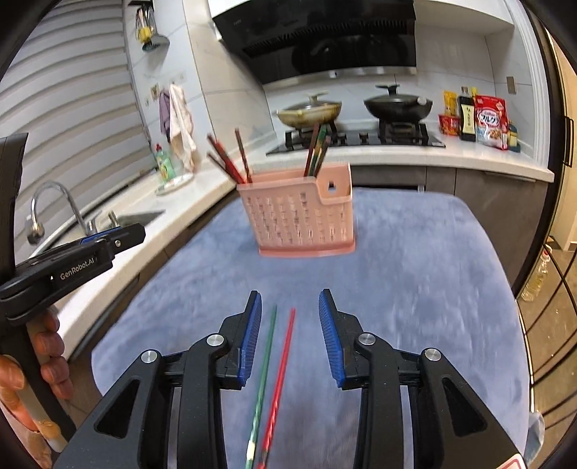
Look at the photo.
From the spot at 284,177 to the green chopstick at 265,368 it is 31.0 cm.
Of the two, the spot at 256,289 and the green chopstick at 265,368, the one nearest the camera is the green chopstick at 265,368.
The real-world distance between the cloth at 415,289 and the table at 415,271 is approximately 3.9 cm.
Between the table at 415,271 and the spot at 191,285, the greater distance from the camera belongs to the spot at 191,285.
